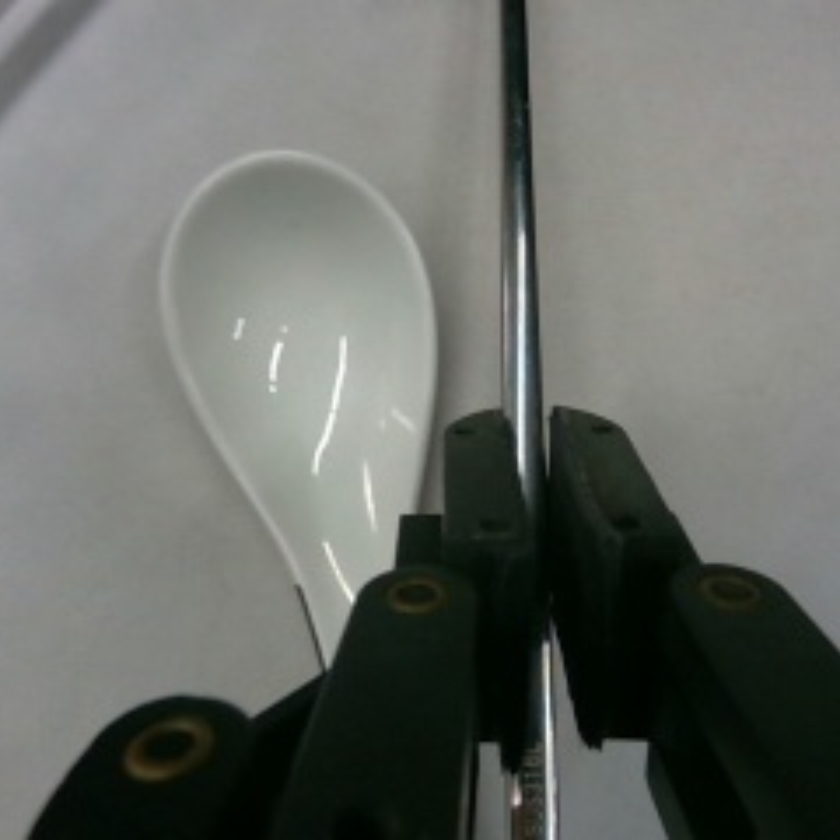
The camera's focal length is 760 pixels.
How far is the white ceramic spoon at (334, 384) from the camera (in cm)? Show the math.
Physical span ≈ 4.1 cm
Endpoints: (218, 443), (437, 334)
Span in the image = √((437 - 218)² + (443 - 334)²) = 245 px
Distance from the camera = focal length × physical span / span in the image = 760 × 4.1 / 245 = 12.7 cm
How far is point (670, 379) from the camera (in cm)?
13.6
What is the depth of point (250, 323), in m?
0.130
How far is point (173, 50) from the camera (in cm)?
14.3
